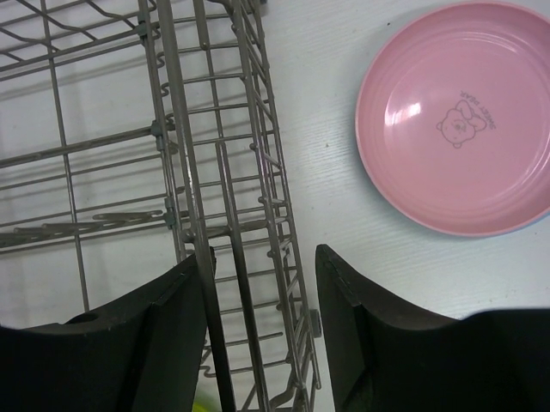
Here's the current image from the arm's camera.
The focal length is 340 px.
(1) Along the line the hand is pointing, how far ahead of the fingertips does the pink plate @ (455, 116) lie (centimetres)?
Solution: 19.0 centimetres
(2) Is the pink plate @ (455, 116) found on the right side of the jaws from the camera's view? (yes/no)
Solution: yes
